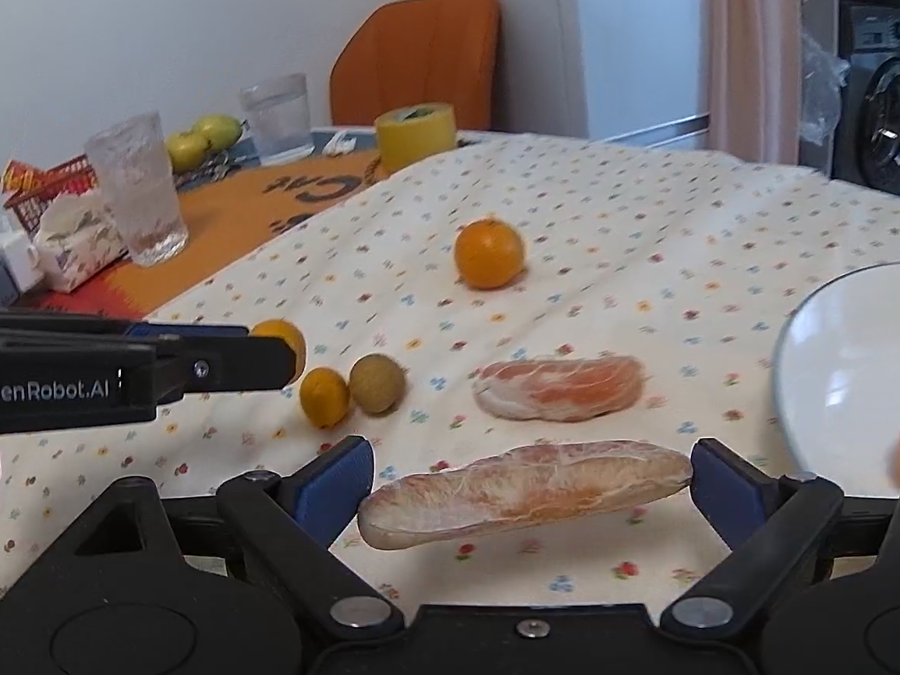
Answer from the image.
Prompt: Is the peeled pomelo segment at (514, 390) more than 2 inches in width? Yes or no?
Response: No.

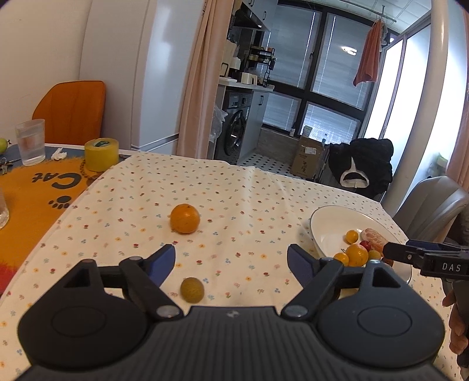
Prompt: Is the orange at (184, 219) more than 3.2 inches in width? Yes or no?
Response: No.

